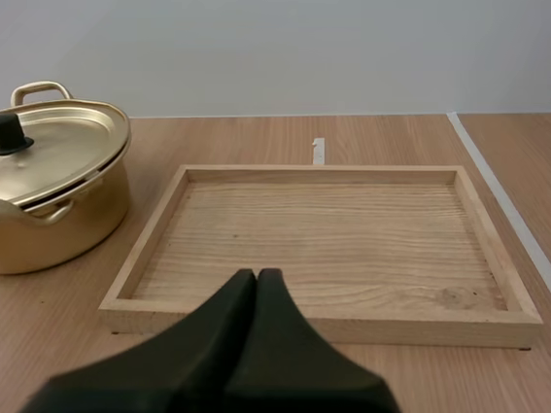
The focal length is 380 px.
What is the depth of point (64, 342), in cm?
23.7
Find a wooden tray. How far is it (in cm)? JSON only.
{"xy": [318, 238], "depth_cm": 29.2}
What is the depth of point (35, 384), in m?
0.22
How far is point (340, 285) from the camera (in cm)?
25.5
